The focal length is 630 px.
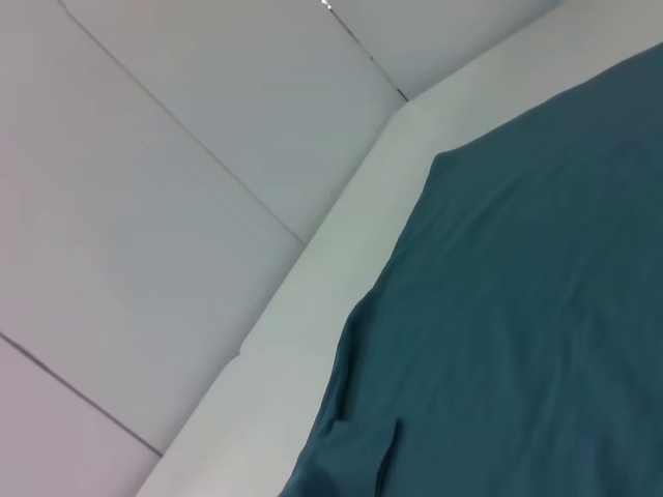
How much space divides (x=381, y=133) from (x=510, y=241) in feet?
2.15

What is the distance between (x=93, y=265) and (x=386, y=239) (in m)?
0.39

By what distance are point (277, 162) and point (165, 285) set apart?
0.28m

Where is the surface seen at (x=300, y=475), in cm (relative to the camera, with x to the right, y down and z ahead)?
(-2.9, 17.6, 49.5)

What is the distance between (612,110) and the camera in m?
0.57

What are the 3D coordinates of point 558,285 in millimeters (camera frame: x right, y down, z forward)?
(158, 24, 449)

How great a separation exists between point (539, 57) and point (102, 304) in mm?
656

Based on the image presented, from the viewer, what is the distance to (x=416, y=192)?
807 mm

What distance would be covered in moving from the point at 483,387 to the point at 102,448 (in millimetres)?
564

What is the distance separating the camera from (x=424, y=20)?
1049 mm

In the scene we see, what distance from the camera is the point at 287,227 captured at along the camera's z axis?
3.335ft

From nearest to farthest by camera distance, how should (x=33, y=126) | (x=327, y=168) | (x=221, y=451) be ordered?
(x=221, y=451), (x=33, y=126), (x=327, y=168)

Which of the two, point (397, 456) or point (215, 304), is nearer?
point (397, 456)

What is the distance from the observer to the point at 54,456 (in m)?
0.77

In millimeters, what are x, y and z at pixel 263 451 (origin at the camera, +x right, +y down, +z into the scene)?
(-72, 195, 613)

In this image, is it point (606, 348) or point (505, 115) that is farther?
point (505, 115)

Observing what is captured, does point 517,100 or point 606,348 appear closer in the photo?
point 606,348

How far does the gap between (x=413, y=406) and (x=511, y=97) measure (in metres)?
0.48

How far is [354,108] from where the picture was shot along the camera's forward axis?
3.730 feet

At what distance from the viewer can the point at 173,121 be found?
923 mm

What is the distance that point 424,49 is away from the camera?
3.589ft

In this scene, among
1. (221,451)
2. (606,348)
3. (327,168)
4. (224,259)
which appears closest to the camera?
(606,348)

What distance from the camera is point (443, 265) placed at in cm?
59.9
